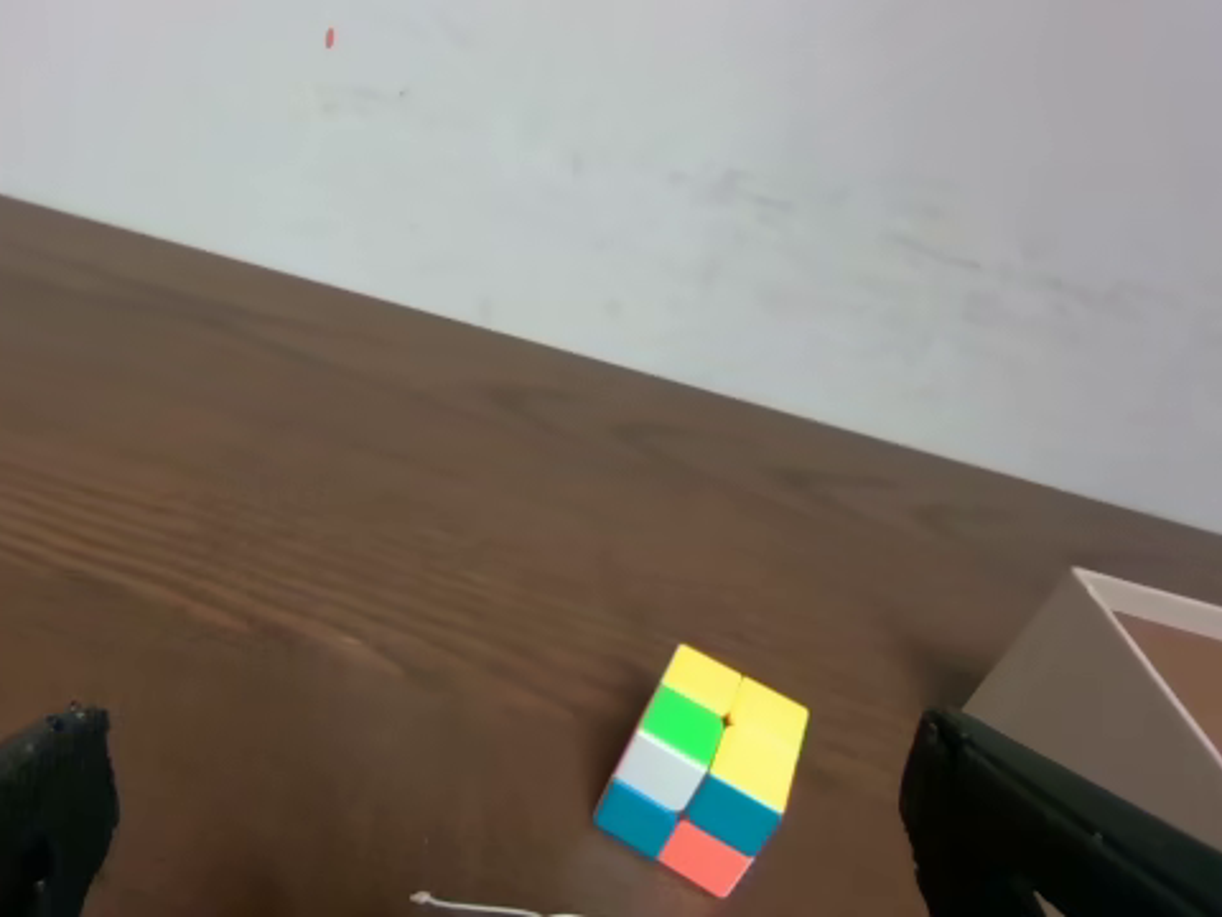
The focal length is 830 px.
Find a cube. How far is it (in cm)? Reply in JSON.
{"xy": [691, 806], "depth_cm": 26.1}
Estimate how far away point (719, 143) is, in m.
0.536
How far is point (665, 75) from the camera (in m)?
0.521
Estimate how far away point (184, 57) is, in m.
0.562
